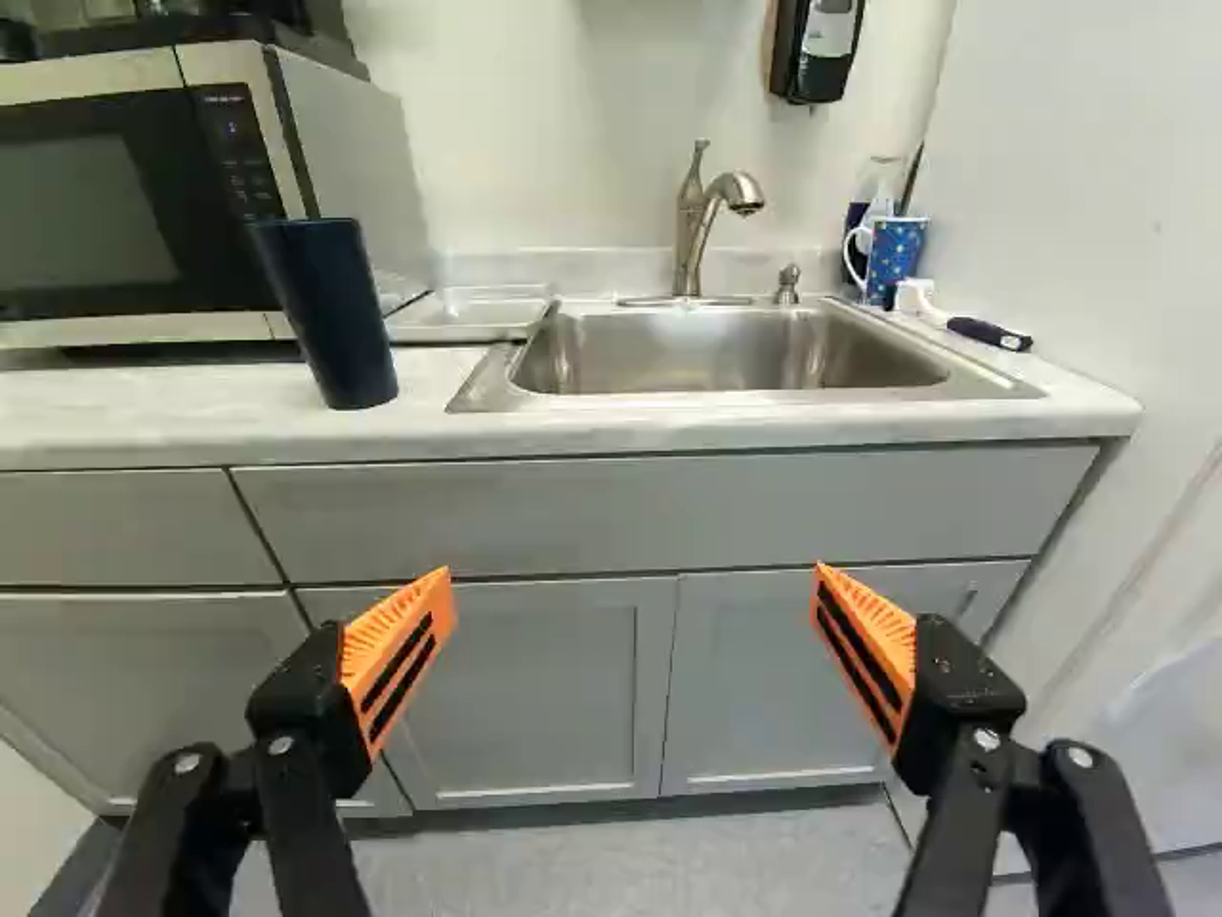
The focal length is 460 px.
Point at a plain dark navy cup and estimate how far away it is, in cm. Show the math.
Position in the image: (335, 323)
Endpoints: (302, 221), (359, 409)
Span in the image = sqrt((359 - 302)**2 + (409 - 221)**2) = 196 px
Physical span ~ 16.9 cm
Depth = focal length * physical span / span in the image = 460 * 16.9 / 196 = 39.7 cm
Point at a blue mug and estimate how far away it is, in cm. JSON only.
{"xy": [896, 264], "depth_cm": 79.5}
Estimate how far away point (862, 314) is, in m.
0.79
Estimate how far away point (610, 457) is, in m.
0.46
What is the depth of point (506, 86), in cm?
77.7
